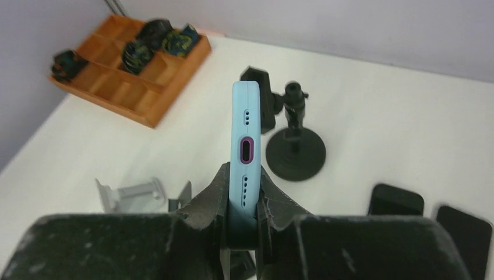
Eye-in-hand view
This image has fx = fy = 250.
gripper aperture needed for the light-blue phone at (246,131)?
0.012 m.
What is the length of the light-blue phone at (246,131) at its widest or tallest, whichever is longer?
A. 0.070 m
B. 0.035 m
A
How far off is the black round-based phone stand at (296,153) from whoever took this picture?
A. 0.813 m
B. 0.466 m
B
Quick one: depth of the light-blue phone at (246,131)?
A. 0.216 m
B. 0.104 m
B
